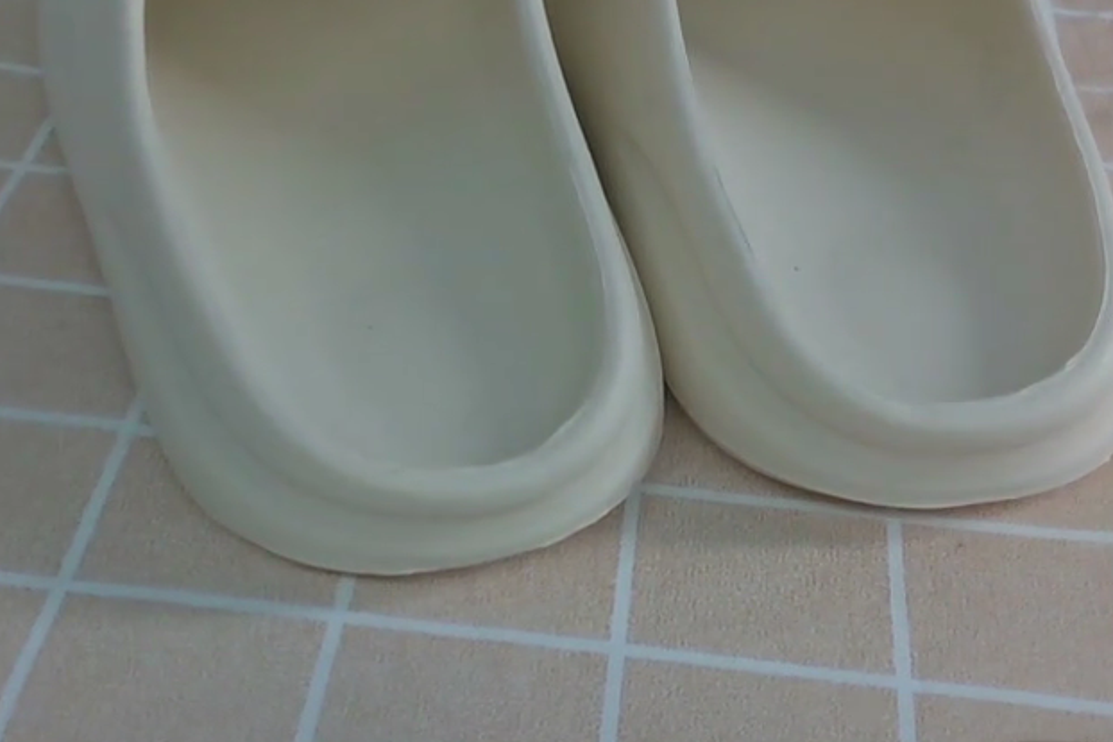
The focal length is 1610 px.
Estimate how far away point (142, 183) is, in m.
0.30
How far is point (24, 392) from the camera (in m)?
0.32
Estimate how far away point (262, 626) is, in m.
0.28
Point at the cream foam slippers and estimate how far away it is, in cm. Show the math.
Location: (577, 172)
Endpoints: (98, 249), (574, 119)
Apparent span = √((574 − 98)² + (249 − 119)²) = 493 px
True span ≈ 9.5 cm
Distance = focal length × true span / apparent span = 1610 × 9.5 / 493 = 31.0 cm
